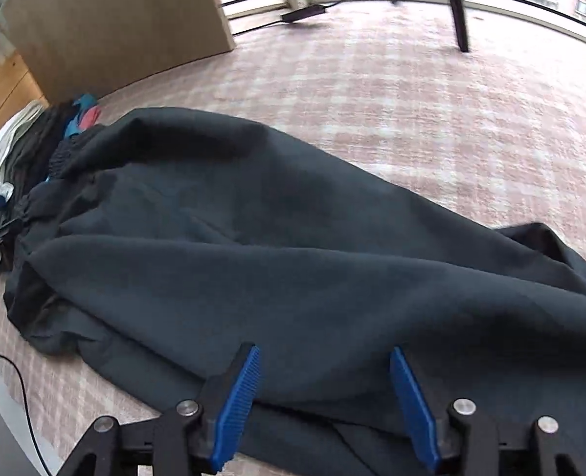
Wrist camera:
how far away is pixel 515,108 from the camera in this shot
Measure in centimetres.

18

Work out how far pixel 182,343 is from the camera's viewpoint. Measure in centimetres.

16

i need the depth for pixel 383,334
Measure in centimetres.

12

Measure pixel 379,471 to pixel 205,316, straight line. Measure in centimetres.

13

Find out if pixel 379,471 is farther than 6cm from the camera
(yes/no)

Yes

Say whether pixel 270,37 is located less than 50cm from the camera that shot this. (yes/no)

Yes

